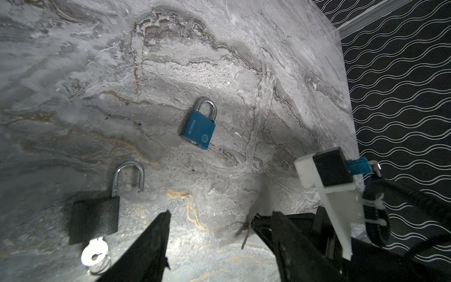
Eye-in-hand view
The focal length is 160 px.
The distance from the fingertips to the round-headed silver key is 12 cm.
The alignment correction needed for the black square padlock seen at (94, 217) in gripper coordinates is 10 cm to the left and 3 cm down.
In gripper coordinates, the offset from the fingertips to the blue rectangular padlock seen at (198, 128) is 3 cm to the left, 0 cm up and 11 cm forward.
